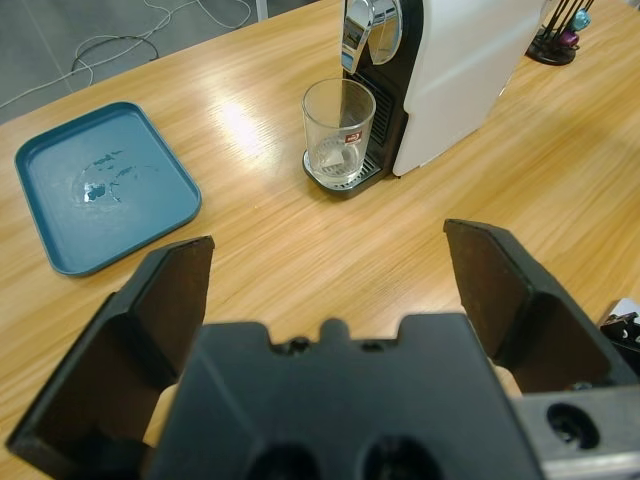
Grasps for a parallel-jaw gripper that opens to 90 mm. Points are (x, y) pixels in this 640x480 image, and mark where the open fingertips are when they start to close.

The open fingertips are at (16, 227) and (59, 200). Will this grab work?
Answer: Yes

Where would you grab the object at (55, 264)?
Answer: [[26, 219], [49, 207]]

